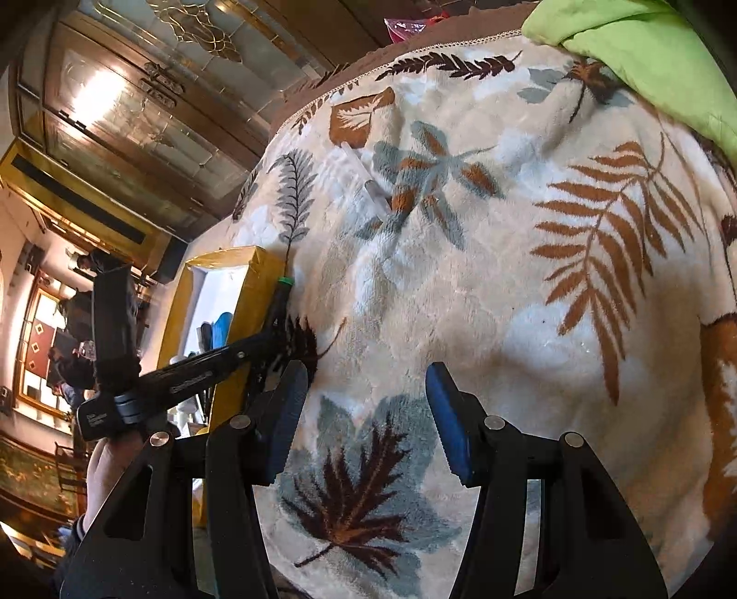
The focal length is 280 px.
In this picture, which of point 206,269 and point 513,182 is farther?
point 206,269

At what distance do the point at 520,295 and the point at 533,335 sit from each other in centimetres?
2.5

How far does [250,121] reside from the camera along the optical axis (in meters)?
1.079

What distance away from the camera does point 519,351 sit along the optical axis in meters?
0.136

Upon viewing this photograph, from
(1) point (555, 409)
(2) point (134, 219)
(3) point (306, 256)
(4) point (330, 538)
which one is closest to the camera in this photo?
(1) point (555, 409)

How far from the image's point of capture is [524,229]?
15.6cm

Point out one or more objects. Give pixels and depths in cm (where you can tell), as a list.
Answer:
- clear pen (369, 184)
- green cloth (645, 55)
- leaf-patterned blanket (507, 300): 15.0 cm

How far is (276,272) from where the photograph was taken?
261 millimetres

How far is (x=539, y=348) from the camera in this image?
0.129 m

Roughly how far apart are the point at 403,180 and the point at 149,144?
1.919 meters

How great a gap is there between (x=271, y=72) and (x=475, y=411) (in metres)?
1.271

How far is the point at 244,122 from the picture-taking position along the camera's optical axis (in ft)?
3.547

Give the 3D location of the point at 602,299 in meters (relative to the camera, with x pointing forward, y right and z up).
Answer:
(0.113, 0.126, 0.001)

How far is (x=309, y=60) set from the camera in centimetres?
76.3

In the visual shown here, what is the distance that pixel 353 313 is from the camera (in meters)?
0.210

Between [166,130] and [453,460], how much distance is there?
6.086 ft

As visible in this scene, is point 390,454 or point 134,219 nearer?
point 390,454

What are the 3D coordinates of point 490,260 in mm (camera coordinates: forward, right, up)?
(165, 78, 26)
